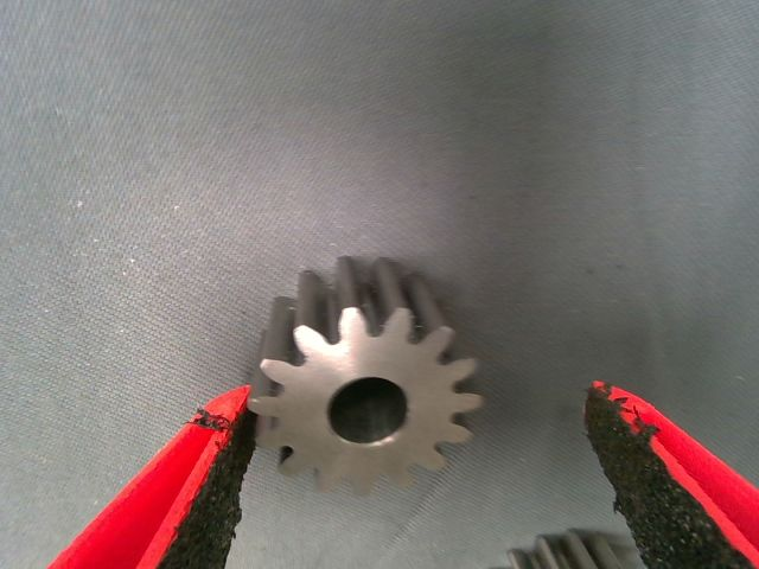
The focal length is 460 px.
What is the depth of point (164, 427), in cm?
10.6
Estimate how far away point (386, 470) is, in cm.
8.6
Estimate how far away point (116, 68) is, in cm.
7.7
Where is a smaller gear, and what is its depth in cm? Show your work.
Pixel: (362, 397)
Edge pixels: (259, 442), (445, 323)
Size in the image = √((445 − 259)² + (442 − 323)²) = 221 px
Physical size ≈ 3.9 cm
Distance from the camera = focal length × physical size ÷ size in the image = 460 × 3.9 ÷ 221 = 8.1 cm
